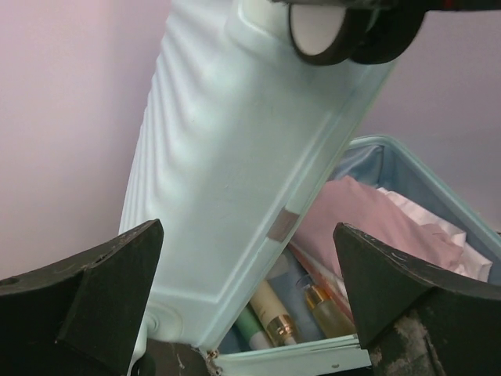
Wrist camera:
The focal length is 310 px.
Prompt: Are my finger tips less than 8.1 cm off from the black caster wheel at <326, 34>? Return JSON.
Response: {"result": false}

